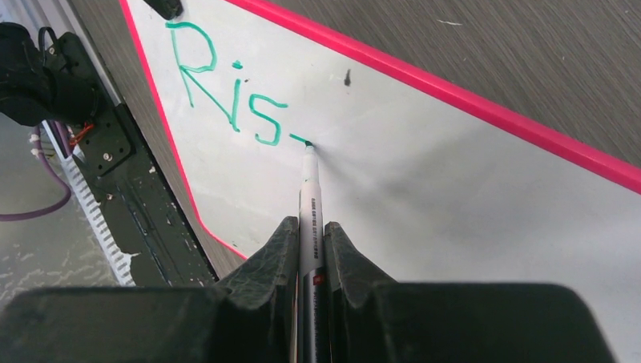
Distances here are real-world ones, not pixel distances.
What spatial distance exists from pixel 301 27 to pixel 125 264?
0.435 m

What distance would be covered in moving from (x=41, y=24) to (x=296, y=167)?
0.525 metres

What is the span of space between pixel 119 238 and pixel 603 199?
49.9cm

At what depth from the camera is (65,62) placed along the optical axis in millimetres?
467

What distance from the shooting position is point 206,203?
33.5 cm

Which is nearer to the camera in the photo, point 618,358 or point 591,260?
point 591,260

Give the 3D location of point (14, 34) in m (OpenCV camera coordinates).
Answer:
(-0.319, -0.153, 0.360)

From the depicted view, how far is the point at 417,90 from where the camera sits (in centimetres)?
12.9

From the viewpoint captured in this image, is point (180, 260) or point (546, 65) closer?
point (546, 65)

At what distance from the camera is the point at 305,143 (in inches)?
7.37

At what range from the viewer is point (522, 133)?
0.386 ft

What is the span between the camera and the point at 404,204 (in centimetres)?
17.6

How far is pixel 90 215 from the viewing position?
46.7cm

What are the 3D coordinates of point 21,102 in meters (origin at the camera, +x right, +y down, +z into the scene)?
(-0.311, -0.082, 0.357)

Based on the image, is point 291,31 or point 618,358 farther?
point 618,358

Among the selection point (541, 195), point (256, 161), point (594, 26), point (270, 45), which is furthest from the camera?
point (594, 26)

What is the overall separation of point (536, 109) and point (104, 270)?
548 mm

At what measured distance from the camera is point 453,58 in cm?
35.5

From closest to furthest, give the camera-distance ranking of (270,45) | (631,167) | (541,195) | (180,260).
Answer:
(631,167) → (541,195) → (270,45) → (180,260)

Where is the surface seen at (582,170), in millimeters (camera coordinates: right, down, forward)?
(87, -4, 115)

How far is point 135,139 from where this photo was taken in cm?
45.1

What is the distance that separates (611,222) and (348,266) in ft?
0.329

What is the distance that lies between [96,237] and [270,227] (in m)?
0.318
